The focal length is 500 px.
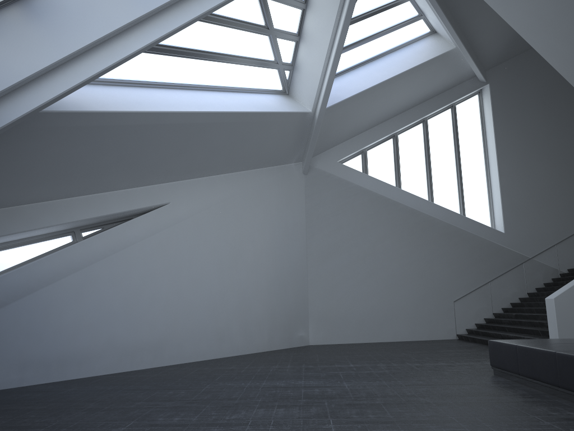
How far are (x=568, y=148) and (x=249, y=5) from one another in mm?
14625

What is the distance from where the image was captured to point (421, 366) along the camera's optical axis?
977 centimetres

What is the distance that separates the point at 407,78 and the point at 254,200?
22.7ft

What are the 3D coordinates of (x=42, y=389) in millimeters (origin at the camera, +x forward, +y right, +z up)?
(7840, -3850, -2745)

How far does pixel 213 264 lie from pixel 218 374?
147 inches

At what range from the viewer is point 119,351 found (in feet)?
32.4

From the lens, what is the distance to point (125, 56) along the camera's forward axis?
26.6ft

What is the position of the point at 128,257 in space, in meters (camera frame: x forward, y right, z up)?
(10.30, -3.29, -0.87)

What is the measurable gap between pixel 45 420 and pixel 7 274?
362 cm

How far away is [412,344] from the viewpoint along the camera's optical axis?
15.0 metres

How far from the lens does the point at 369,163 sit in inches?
713

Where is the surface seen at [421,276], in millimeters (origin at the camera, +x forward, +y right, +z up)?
(17131, 4646, -2115)

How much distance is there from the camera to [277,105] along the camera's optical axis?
13970 millimetres

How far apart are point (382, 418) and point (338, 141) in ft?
41.7

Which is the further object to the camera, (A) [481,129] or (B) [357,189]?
(A) [481,129]

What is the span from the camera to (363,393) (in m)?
6.90

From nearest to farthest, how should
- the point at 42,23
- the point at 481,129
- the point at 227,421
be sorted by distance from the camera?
the point at 227,421
the point at 42,23
the point at 481,129

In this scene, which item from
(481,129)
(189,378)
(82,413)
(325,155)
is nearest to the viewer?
(82,413)

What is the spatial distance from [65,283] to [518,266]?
50.7 ft

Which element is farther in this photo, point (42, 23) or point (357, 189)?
point (357, 189)

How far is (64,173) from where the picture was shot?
30.3 feet

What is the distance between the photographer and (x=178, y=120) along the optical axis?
1069 cm

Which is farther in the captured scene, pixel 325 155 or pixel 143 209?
pixel 325 155
